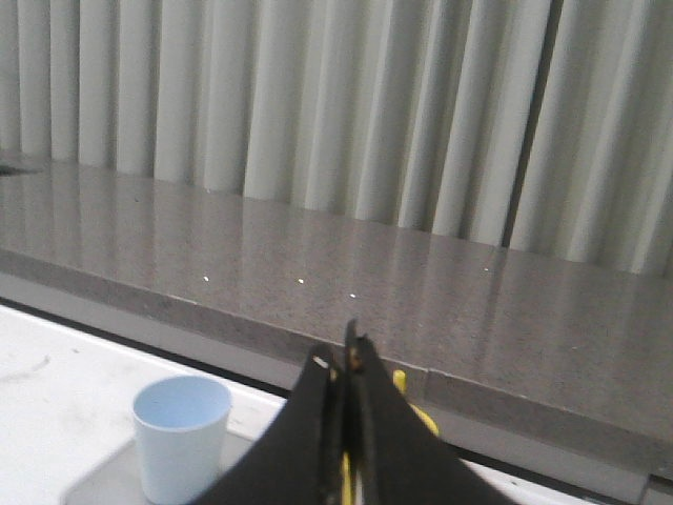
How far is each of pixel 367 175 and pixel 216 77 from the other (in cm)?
45.7

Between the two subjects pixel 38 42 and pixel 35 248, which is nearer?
pixel 35 248

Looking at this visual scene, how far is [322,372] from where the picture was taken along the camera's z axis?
96 mm

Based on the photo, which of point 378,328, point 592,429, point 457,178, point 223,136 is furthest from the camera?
point 223,136

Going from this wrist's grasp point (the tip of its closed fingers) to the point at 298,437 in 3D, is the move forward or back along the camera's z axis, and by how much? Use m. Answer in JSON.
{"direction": "back", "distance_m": 0.040}

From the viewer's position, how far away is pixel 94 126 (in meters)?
1.49

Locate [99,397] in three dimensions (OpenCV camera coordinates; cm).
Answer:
(-27.2, 18.2, 60.7)

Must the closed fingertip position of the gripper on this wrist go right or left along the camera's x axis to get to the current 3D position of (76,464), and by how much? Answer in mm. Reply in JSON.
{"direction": "left", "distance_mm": 250}

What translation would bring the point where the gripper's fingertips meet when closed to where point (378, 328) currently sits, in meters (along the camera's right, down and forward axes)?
(0.053, 0.078, 0.527)

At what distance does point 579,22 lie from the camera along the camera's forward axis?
3.149 ft

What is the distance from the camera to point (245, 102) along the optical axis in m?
1.34

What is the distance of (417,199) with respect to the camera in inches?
46.47

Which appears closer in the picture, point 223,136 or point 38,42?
point 223,136

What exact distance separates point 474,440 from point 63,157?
1456 millimetres

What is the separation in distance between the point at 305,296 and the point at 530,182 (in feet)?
1.95

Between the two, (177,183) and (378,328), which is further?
(177,183)

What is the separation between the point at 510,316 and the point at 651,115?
1.769 ft

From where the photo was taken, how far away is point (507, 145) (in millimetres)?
1060

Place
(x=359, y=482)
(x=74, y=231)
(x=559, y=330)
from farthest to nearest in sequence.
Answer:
(x=74, y=231) → (x=559, y=330) → (x=359, y=482)

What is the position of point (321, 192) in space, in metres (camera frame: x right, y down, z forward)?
(-0.029, -0.119, 1.266)

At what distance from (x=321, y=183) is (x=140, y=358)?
26.56 inches

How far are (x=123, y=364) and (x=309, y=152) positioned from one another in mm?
715

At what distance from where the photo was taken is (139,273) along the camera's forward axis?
2.433 ft

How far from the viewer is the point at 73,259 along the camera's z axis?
766 mm

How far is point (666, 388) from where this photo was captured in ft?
1.89

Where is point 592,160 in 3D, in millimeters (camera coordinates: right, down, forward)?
(502, -155, 1010)

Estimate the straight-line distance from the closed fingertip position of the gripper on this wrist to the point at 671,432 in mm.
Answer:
511
